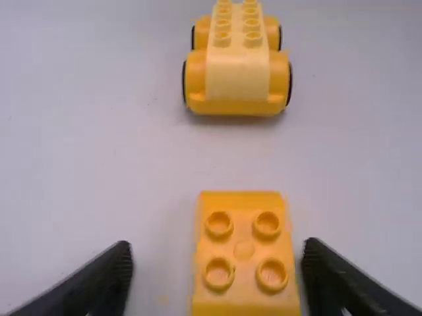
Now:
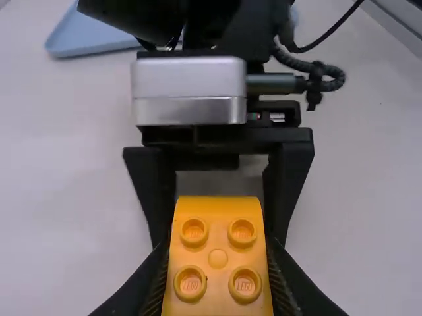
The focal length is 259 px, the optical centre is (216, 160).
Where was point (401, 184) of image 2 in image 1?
[406, 40]
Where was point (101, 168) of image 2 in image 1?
[126, 16]
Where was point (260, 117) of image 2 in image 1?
moved
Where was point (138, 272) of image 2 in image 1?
on the gripper
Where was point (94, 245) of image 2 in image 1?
[114, 54]
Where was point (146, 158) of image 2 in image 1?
moved
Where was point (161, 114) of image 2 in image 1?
moved
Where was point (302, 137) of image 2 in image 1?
moved
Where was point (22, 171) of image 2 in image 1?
[53, 13]
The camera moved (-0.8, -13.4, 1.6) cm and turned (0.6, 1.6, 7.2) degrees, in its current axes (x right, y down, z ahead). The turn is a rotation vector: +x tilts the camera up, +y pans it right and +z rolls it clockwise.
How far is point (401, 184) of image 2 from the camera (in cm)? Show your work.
Same point in image 1: (406, 40)
Lens distortion: small
Corrected for the turn = (406, 40) rotated by (-0.6, -1.6, -7.2) degrees = (378, 24)
Parallax in y = 24 - 184 = -160 px
Pixels from centre = 24 - 160 = -136 px
Depth = (focal length * move down - pixels from centre * move ahead) / parallax = (259 * (-13.4) - (-136) * 1.6) / (-160) = (-3470.6 - (-217.6)) / (-160) = -3253 / (-160) = 20.3 cm
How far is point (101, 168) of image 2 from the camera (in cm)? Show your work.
Same point in image 1: (126, 16)
Lens distortion: small
Corrected for the turn = (126, 16) rotated by (-0.6, -1.6, -7.2) degrees = (101, 31)
Parallax in y = 31 - 168 = -137 px
Pixels from centre = 31 - 160 = -129 px
Depth = (focal length * move down - pixels from centre * move ahead) / parallax = (259 * (-13.4) - (-129) * 1.6) / (-137) = (-3470.6 - (-206.4)) / (-137) = -3264.2 / (-137) = 23.8 cm
